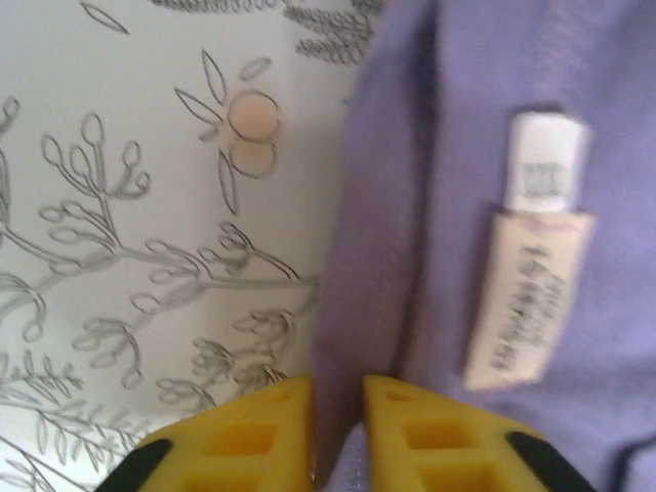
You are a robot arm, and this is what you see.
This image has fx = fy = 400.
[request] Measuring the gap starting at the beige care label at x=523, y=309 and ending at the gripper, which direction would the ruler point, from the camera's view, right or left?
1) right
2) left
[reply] 2) left
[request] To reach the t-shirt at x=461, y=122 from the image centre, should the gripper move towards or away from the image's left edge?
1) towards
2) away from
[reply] 2) away from
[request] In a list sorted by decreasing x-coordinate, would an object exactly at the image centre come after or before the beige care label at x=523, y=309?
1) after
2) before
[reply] 1) after
